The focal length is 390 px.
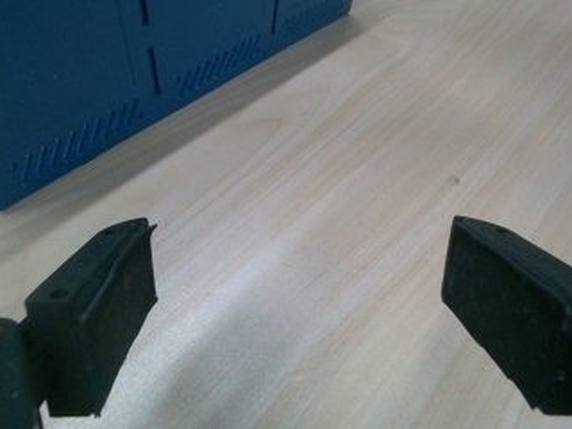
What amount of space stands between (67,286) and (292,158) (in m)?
0.14

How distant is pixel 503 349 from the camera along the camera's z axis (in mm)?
72

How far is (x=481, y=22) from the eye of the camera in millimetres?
297

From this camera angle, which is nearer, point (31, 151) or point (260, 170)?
point (31, 151)

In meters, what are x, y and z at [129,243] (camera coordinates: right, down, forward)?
(-0.035, 0.007, 0.083)

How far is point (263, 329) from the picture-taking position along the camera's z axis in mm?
143

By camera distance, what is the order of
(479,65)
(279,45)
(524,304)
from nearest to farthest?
(524,304)
(279,45)
(479,65)

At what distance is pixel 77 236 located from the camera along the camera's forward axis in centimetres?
15.2

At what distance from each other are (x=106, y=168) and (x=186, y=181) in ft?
0.12

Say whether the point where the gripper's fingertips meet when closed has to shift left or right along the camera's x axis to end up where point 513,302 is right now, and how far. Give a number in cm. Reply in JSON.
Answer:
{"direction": "right", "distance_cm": 3.6}

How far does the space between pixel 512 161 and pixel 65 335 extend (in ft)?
0.74

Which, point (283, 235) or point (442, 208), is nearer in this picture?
point (283, 235)

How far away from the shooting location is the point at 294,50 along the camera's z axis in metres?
0.24

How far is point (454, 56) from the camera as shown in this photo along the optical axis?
266 mm

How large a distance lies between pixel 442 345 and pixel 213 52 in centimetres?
16.9

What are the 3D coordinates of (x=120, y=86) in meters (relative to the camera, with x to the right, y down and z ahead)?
(-0.071, -0.055, 0.161)

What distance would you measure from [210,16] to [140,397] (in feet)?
0.53

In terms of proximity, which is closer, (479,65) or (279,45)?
(279,45)

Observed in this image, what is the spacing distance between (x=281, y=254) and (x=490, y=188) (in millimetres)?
116

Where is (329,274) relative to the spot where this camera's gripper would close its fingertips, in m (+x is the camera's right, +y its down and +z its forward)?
(0.015, 0.018, 0.048)

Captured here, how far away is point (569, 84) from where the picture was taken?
26.5 centimetres

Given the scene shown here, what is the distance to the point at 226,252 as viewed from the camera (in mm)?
159

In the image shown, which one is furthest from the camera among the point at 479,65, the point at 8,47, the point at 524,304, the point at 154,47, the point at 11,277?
the point at 479,65

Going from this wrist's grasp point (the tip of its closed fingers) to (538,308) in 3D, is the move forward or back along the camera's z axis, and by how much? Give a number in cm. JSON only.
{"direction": "back", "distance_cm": 5.0}

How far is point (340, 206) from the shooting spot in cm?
18.1

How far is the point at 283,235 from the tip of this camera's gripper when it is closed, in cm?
5.5

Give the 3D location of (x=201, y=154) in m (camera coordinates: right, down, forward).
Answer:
(-0.041, -0.029, 0.186)
